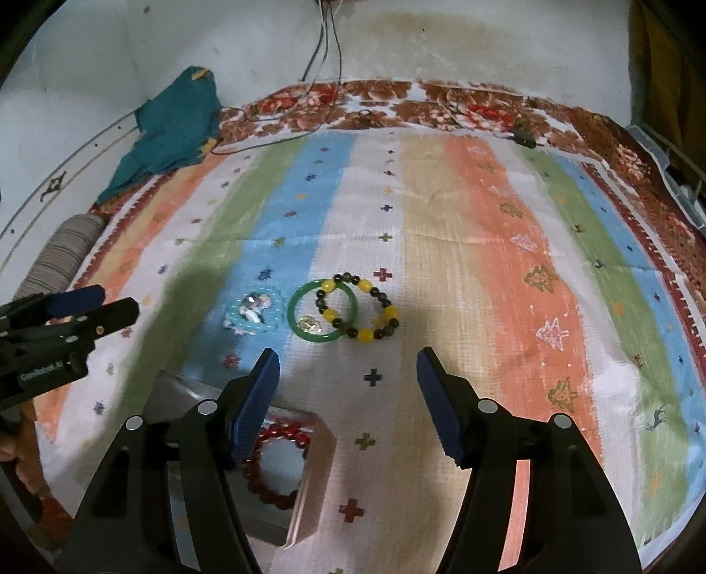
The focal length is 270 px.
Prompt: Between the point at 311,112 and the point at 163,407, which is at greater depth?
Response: The point at 311,112.

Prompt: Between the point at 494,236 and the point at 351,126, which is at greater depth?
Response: The point at 351,126.

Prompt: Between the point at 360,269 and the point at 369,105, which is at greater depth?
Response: The point at 369,105.

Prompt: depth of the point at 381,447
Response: 18 cm.

